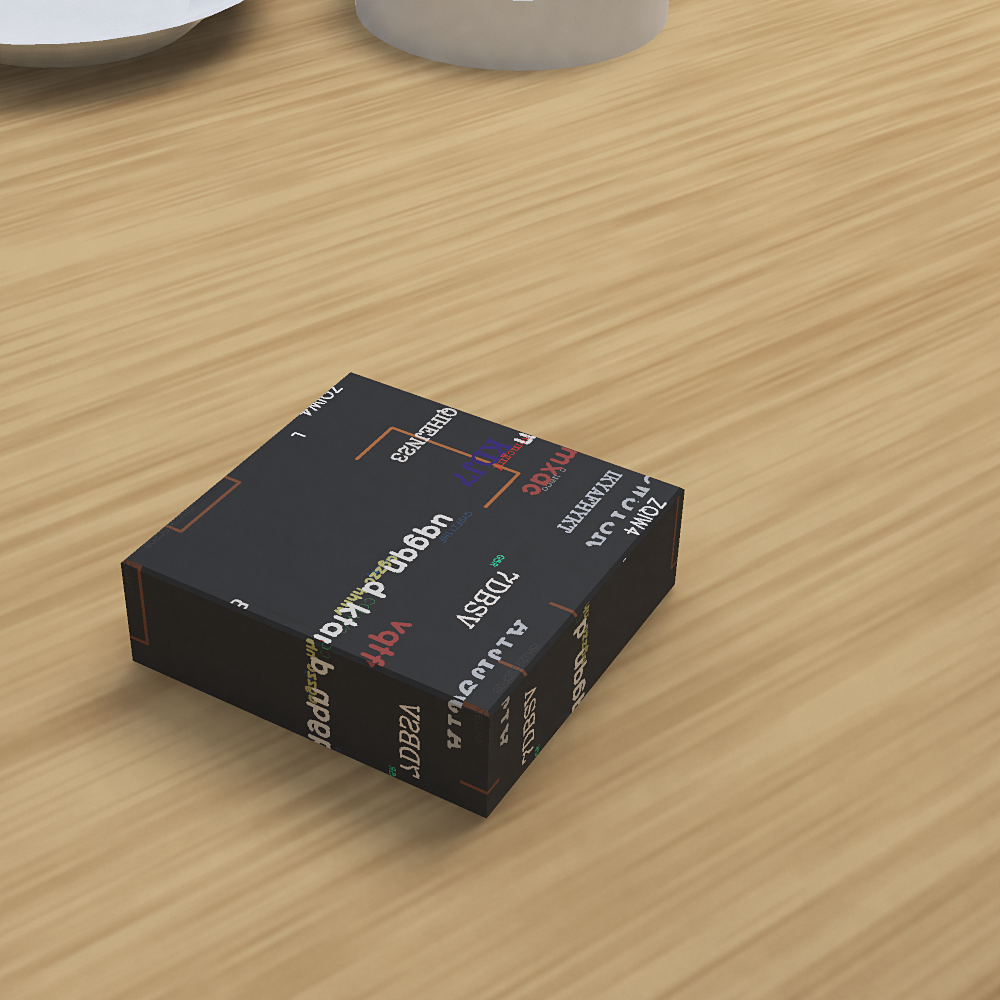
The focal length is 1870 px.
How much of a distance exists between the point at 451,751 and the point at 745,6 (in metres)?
0.400

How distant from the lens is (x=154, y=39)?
0.603m

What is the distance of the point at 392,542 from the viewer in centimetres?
36.7

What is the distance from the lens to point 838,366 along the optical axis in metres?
0.473

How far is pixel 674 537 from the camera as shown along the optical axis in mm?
389

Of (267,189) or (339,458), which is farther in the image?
(267,189)

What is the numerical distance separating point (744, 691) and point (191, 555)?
113mm

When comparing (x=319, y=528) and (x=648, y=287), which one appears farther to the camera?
(x=648, y=287)

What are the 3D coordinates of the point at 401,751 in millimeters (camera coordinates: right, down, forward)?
(-18, 47, 347)

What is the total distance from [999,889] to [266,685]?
141 mm

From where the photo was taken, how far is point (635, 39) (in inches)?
24.59

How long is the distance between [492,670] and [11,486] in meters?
0.143

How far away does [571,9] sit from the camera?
1.975ft

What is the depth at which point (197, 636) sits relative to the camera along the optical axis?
361mm

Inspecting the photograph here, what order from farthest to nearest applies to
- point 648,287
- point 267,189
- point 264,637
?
point 267,189 → point 648,287 → point 264,637

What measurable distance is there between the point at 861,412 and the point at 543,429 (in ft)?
0.258

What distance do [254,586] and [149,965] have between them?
7.5 centimetres

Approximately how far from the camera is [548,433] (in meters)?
0.446

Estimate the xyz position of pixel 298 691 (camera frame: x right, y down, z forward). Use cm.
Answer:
(-3.8, 3.6, 35.4)

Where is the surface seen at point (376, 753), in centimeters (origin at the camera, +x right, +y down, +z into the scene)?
(-2.3, 4.8, 35.1)

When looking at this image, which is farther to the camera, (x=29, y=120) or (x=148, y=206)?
(x=29, y=120)

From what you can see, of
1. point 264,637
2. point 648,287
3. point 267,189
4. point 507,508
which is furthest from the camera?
point 267,189

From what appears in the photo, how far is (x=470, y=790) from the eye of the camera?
1.124 ft
